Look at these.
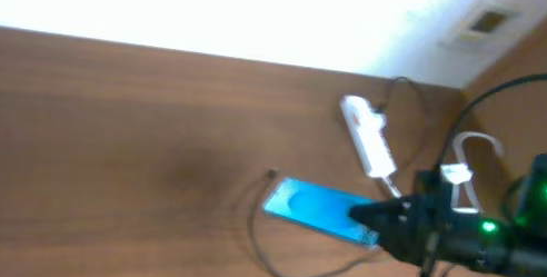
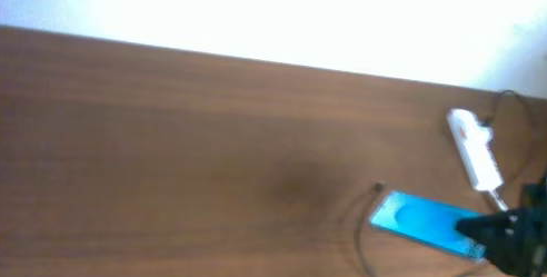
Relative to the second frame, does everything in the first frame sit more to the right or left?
left

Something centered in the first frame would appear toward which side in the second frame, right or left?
right

